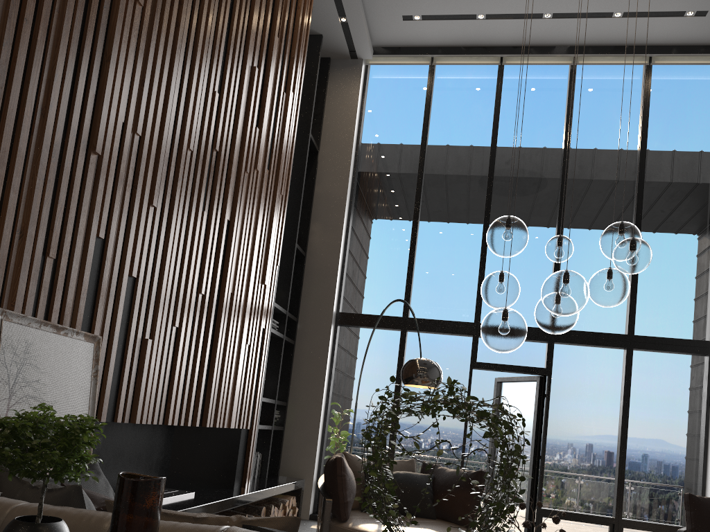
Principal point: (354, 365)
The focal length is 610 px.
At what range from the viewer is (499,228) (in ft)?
11.2

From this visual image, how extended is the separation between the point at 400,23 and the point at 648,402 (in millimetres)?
5296

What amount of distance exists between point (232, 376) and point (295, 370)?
2291 millimetres

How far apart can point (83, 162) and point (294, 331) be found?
176 inches

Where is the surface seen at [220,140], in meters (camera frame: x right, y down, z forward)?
(-0.99, -1.65, 4.46)

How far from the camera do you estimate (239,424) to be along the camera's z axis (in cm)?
536

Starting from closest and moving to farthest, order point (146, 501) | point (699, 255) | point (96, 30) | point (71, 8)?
1. point (146, 501)
2. point (71, 8)
3. point (96, 30)
4. point (699, 255)

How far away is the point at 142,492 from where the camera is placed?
1.39 m

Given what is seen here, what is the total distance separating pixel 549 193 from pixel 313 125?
9.97 ft

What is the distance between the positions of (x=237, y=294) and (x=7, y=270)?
8.21ft

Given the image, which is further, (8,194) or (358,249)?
(358,249)

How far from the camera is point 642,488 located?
6743 millimetres

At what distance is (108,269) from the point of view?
3.24 m

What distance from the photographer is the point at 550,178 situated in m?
7.34

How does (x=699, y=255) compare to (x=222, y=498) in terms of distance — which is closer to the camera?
(x=222, y=498)

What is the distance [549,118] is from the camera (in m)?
7.43

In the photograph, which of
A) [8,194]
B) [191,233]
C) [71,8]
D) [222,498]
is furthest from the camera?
[222,498]

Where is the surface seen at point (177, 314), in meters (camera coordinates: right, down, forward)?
(-1.18, -0.34, 4.03)

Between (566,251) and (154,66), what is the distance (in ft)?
8.70

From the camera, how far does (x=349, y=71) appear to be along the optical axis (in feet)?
25.2

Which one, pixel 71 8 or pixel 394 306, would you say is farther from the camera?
pixel 394 306

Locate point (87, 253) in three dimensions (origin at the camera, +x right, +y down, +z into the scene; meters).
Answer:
(-1.34, -0.56, 3.04)

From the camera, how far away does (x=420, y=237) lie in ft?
24.7
